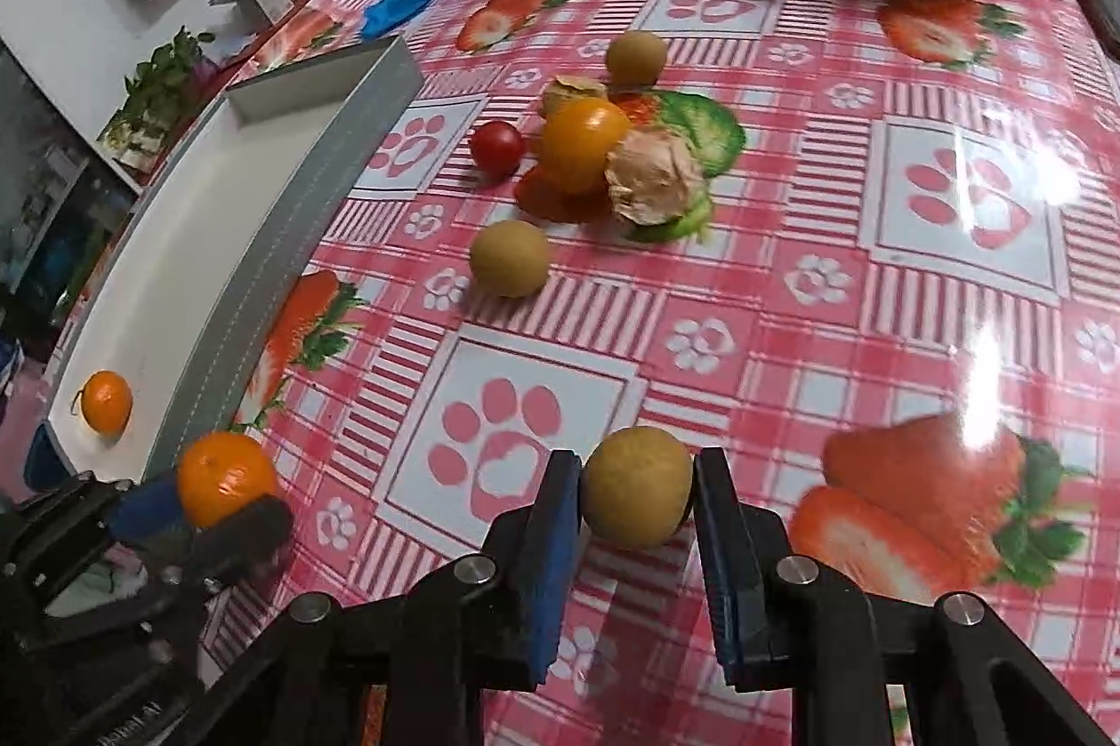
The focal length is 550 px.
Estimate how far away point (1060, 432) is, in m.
0.118
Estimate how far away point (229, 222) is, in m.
0.268
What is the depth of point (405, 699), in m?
0.047
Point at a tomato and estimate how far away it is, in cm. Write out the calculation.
Pixel: (495, 148)
Edges: (478, 167), (516, 129)
Size in the image = √((516 - 478)² + (167 - 129)²) = 54 px
Real size ≈ 2.1 cm
Distance from the camera = focal length × real size / size in the image = 550 × 2.1 / 54 = 21.4 cm
